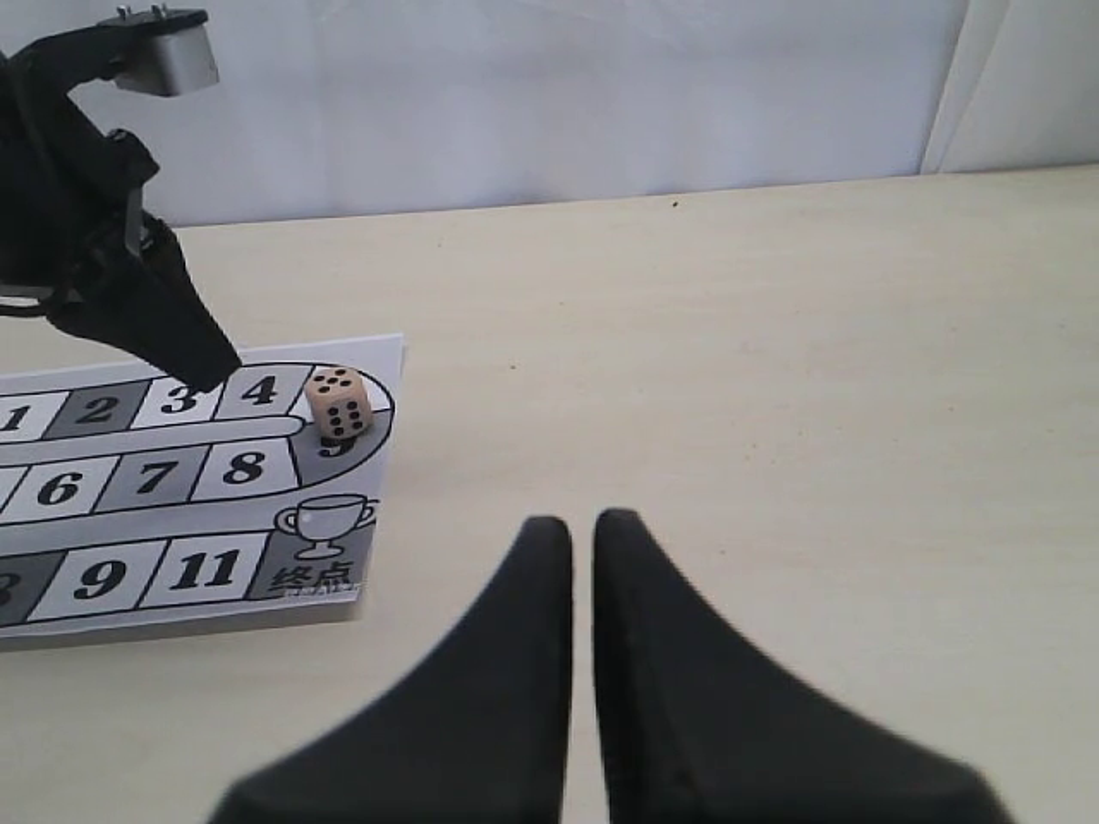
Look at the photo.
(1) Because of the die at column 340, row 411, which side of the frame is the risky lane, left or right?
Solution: left
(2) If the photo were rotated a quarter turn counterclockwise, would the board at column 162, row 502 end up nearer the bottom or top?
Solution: bottom
